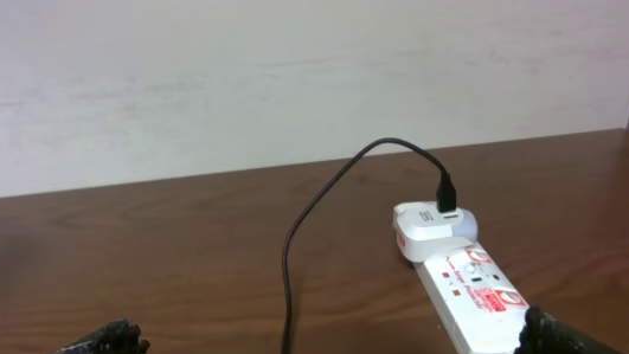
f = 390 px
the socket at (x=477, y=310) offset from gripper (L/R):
Right 11.7 centimeters
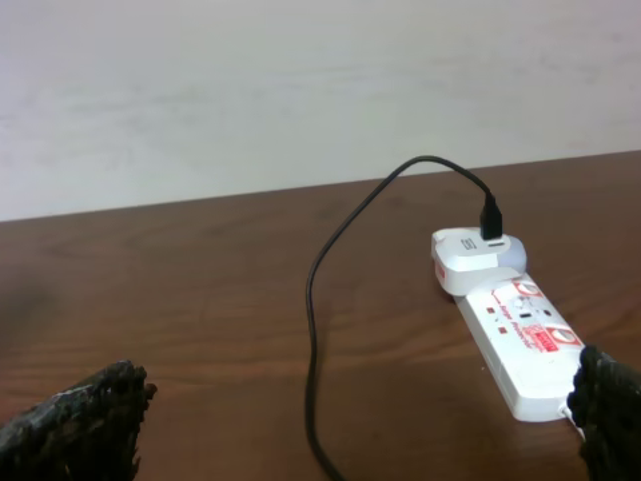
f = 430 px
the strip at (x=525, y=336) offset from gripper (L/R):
Right 12.1 centimeters
